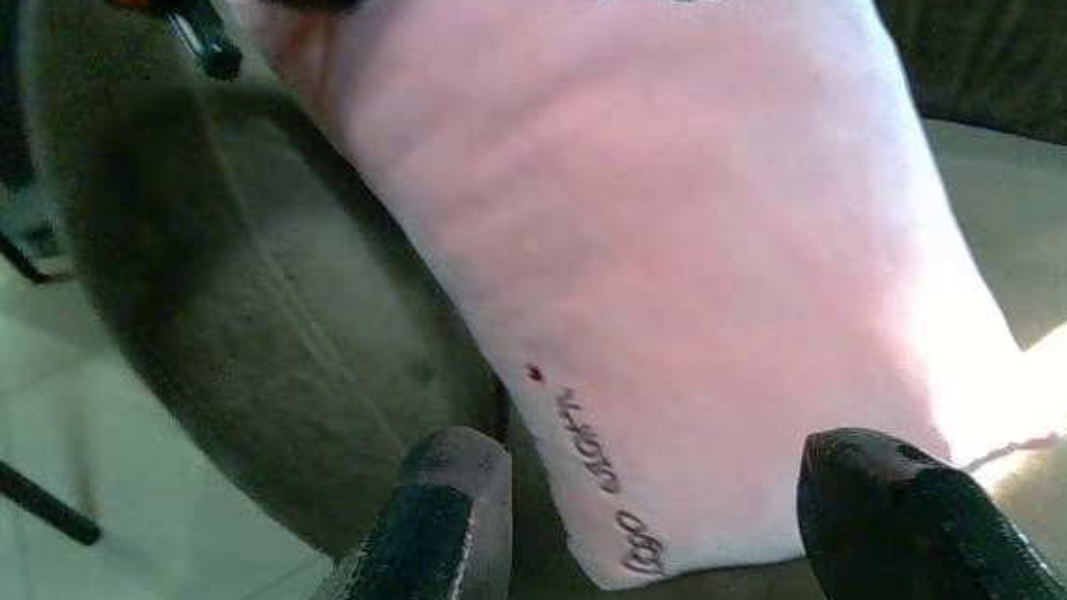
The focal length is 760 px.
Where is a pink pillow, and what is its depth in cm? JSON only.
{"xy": [658, 172], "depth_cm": 28.8}
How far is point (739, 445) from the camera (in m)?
0.320
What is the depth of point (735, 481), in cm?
32.7
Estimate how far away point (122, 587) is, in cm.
88.8
